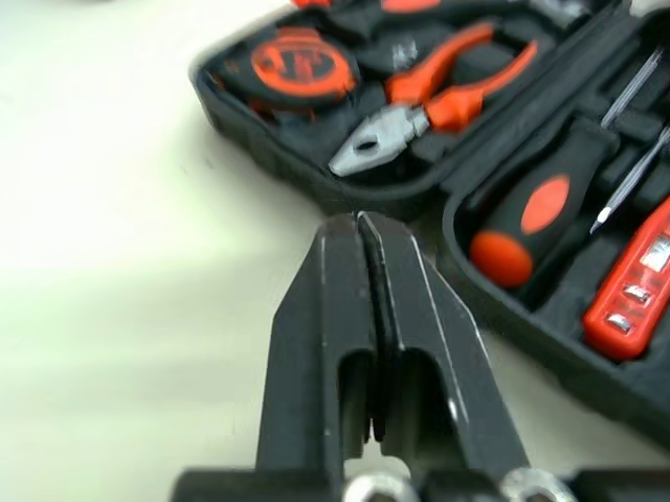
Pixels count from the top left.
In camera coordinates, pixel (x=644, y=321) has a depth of 5.0 in.
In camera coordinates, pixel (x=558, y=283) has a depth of 5.7 in.
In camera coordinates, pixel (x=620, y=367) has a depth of 4.9 in.
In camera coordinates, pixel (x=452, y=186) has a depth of 6.6 in.
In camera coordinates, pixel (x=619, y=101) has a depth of 7.9 in.
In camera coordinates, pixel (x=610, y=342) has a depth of 4.9 in.
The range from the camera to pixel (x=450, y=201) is 6.4 in.
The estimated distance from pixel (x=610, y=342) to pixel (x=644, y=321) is 0.5 in.
